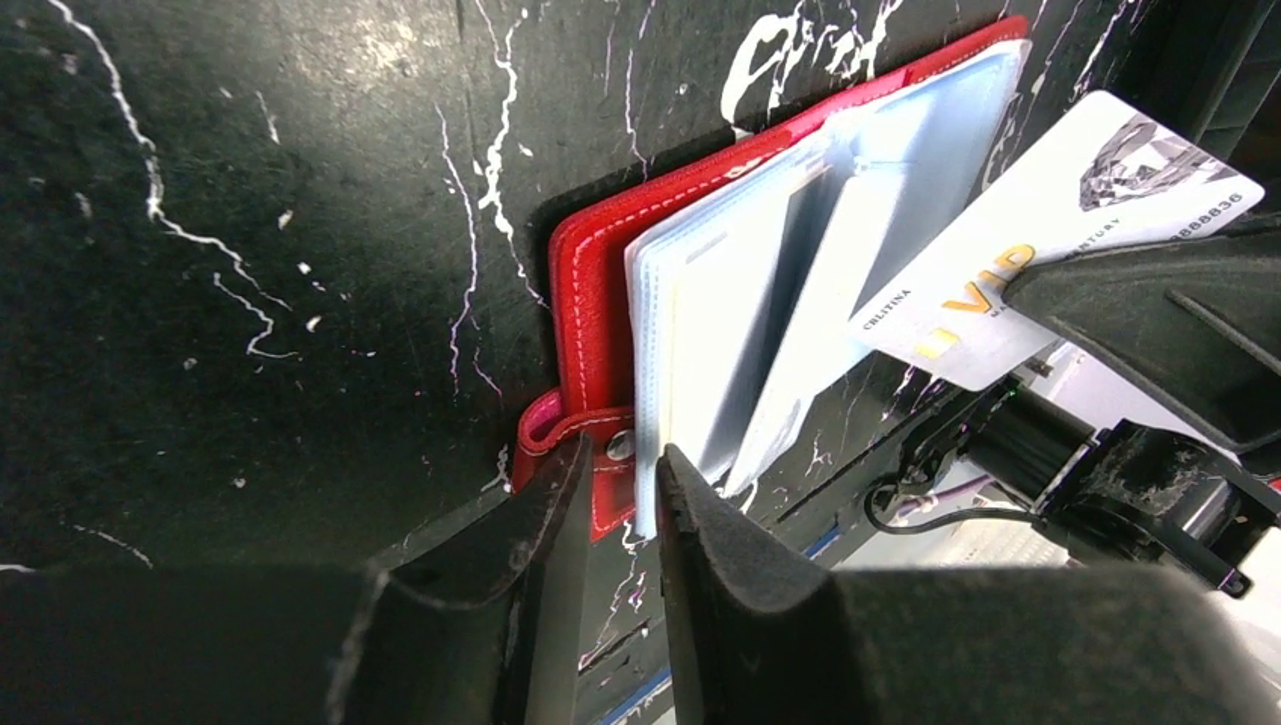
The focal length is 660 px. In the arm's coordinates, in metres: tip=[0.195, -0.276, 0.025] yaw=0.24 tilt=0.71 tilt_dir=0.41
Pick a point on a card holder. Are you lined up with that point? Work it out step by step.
Card holder: pixel (585, 407)
Spot straight below the gripper: (618, 446)
Error right in the picture ≈ -0.006 m
Error up in the picture ≈ 0.014 m
Picture right, in the arm's axes = (cos(yaw), sin(yaw)) = (cos(0.24), sin(0.24)) = (0.971, 0.238)
Picture up, in the arm's axes = (-sin(yaw), cos(yaw)) = (-0.238, 0.971)
Move = error right · picture right + error up · picture up = -0.006 · (0.971, 0.238) + 0.014 · (-0.238, 0.971) = (-0.009, 0.012) m
Goal = tip + move = (0.195, -0.276) + (-0.009, 0.012) = (0.186, -0.264) m
Length of the move = √((-0.009)² + 0.012²) = 0.015 m
Lined up (within 0.02 m)? 0.015 < 0.02, so yes
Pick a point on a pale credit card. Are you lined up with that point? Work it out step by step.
Pale credit card: pixel (1114, 185)
Spot straight below the gripper: (618, 446)
Error right in the picture ≈ 0.116 m
Error up in the picture ≈ 0.044 m
Picture right, in the arm's axes = (cos(yaw), sin(yaw)) = (cos(0.24), sin(0.24)) = (0.971, 0.238)
Picture up, in the arm's axes = (-sin(yaw), cos(yaw)) = (-0.238, 0.971)
Move = error right · picture right + error up · picture up = 0.116 · (0.971, 0.238) + 0.044 · (-0.238, 0.971) = (0.102, 0.070) m
Goal = tip + move = (0.195, -0.276) + (0.102, 0.070) = (0.297, -0.206) m
Length of the move = √(0.102² + 0.070²) = 0.124 m
Lined up (within 0.02 m)? 0.124 ≥ 0.02, so no
